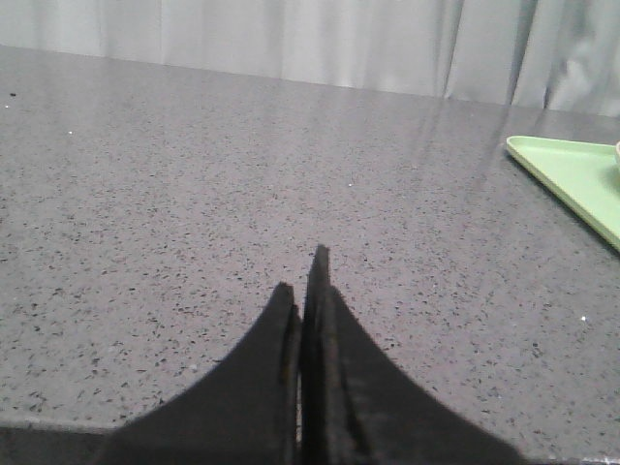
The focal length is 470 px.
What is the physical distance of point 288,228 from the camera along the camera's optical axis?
315mm

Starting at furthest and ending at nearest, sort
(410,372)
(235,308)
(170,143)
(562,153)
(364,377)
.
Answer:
(562,153) → (170,143) → (235,308) → (410,372) → (364,377)

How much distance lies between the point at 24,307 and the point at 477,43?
0.693 m

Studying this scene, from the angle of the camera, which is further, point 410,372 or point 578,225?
point 578,225

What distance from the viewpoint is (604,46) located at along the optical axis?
2.385 ft

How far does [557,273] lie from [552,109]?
564 mm

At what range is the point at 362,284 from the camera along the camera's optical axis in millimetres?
266

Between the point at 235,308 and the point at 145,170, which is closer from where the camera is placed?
the point at 235,308

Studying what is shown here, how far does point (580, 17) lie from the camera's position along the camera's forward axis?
2.347 feet

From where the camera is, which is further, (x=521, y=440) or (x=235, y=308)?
(x=235, y=308)

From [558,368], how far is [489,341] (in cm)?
3.1

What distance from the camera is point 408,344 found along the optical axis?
0.226 meters

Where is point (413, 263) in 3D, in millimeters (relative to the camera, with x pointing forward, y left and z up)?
(292, -63, -32)

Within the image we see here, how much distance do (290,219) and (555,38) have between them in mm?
609

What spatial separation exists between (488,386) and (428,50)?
0.620 metres

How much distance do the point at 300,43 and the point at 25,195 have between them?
1.661 feet

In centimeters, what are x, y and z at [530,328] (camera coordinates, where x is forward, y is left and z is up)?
(24.7, -11.3, -6.1)

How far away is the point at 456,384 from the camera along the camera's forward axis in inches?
8.14

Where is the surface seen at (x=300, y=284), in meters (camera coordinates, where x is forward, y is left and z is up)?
(0.261, 0.005, -0.040)

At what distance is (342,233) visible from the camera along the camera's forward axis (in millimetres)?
316

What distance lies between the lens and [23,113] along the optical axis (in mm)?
459

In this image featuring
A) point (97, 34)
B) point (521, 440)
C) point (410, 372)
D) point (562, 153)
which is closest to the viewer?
point (521, 440)

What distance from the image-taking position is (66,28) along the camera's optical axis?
2.325 ft
